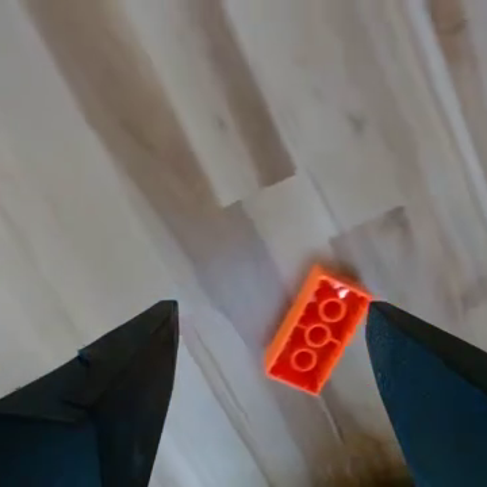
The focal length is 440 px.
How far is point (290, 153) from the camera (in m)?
0.23
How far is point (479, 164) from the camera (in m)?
0.23
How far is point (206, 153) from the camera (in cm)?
23.3
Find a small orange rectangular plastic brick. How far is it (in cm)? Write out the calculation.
Pixel: (325, 315)
Edges: (288, 383), (344, 281)
Span in pixels = sqrt((344 - 288)^2 + (383 - 281)^2) = 116 px
Physical span: about 6.4 cm
Distance from the camera = focal length * physical span / span in pixels = 440 * 6.4 / 116 = 24.3 cm
